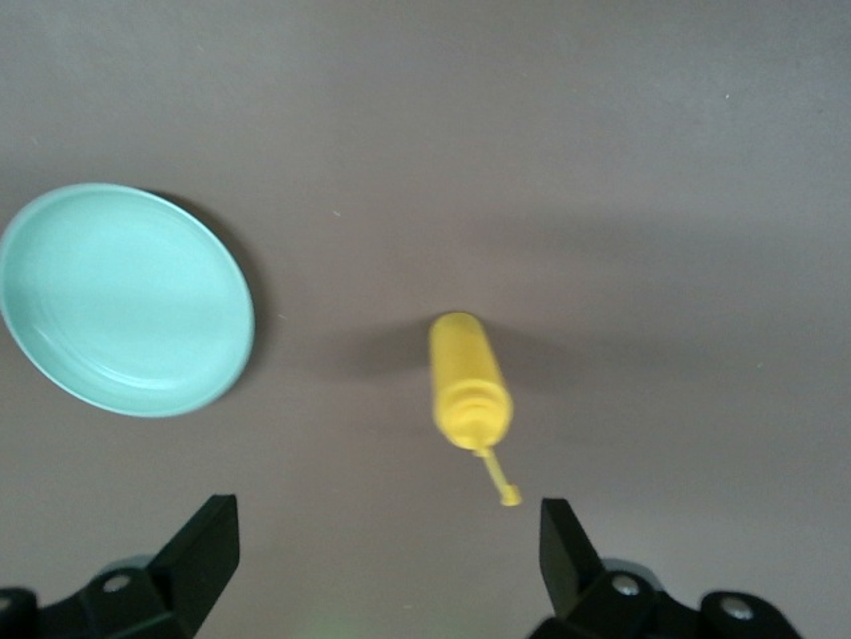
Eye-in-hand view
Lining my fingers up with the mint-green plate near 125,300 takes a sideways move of 9.6 inches left.
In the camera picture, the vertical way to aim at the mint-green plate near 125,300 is up.
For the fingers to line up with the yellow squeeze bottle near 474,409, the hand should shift 1.6 inches right.
